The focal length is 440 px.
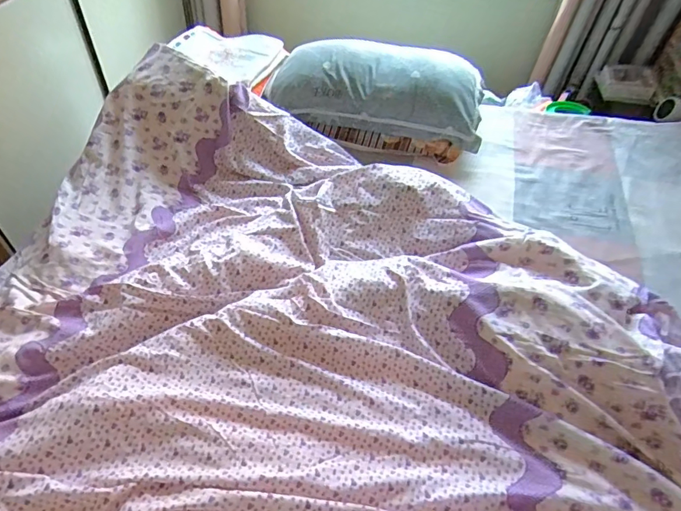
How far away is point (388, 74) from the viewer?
135.0 cm

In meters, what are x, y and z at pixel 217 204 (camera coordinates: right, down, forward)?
(-0.345, -0.143, 1.203)

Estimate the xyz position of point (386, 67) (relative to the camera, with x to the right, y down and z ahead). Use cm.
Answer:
(13.6, -56.8, 135.7)

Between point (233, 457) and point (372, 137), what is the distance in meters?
1.01

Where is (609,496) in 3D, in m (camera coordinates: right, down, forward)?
(0.448, 0.405, 0.791)

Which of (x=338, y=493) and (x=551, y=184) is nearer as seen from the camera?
(x=338, y=493)

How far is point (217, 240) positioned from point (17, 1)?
3.270 ft

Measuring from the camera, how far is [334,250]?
1.10 meters

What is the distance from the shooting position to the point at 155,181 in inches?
47.98

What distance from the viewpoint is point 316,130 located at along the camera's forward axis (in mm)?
1367

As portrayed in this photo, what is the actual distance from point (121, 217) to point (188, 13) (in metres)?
1.32

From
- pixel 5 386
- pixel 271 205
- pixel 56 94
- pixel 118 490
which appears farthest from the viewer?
pixel 56 94

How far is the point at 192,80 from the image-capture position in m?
1.22

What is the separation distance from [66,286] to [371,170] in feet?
2.63

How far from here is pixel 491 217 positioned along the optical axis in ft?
3.71

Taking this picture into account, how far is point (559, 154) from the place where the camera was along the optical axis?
4.712 feet

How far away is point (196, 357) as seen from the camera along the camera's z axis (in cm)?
89.0

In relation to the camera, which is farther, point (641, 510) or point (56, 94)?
point (56, 94)

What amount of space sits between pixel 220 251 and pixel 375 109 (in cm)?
66.3

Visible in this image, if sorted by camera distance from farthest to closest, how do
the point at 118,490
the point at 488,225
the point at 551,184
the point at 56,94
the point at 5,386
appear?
the point at 56,94, the point at 551,184, the point at 488,225, the point at 5,386, the point at 118,490

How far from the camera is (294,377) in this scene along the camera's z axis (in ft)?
2.91

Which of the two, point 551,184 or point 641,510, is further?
point 551,184

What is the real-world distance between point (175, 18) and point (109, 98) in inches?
40.83
